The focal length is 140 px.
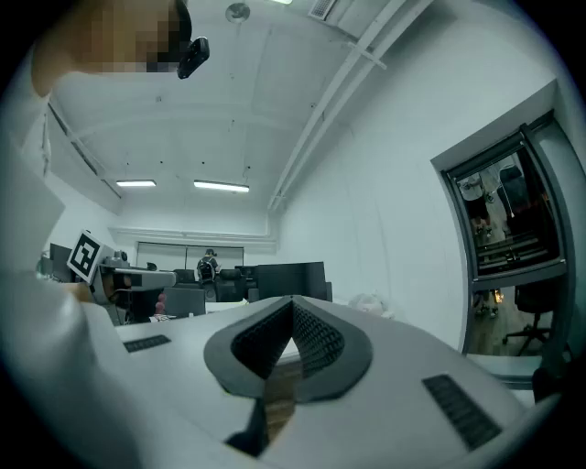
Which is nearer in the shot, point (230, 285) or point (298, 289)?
point (298, 289)

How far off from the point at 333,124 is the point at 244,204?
10.346 ft

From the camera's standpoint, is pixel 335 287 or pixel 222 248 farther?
pixel 222 248

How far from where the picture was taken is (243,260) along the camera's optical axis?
157.19 inches

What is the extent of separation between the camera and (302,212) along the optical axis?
267.7cm

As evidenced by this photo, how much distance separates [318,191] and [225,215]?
9.230 feet

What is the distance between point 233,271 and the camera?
2.085 meters

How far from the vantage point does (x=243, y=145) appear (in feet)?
7.630

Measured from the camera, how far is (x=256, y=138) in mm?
2266

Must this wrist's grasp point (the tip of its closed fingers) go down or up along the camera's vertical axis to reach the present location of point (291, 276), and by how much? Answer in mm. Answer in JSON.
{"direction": "down", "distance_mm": 323}

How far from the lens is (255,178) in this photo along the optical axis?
10.726 ft

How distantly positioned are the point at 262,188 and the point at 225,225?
147.3cm

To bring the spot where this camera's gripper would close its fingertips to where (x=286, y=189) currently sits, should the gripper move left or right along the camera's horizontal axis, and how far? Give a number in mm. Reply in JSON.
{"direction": "left", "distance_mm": 147}

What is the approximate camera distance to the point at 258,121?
1.868 m

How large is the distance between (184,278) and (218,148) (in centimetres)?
242.9

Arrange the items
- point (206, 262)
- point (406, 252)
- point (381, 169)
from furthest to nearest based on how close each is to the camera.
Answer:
point (206, 262) → point (381, 169) → point (406, 252)

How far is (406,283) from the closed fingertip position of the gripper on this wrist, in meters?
1.169

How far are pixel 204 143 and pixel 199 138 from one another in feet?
0.466

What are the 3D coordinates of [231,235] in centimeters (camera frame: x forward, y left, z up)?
(354.3, 167.1, -10.7)

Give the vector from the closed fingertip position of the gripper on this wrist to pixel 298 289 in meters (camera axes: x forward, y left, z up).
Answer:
(1.024, -0.048, -0.435)

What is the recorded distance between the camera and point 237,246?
3.933m

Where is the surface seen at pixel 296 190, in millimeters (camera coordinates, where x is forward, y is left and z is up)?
(3042, -66, 922)

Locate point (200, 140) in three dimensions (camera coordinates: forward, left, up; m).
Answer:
(2.065, 1.781, 1.746)

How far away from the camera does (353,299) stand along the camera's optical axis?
1047mm

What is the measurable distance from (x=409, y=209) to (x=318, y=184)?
1.521m

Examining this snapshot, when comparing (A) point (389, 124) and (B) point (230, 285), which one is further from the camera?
(B) point (230, 285)

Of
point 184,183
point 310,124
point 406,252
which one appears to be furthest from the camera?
point 184,183
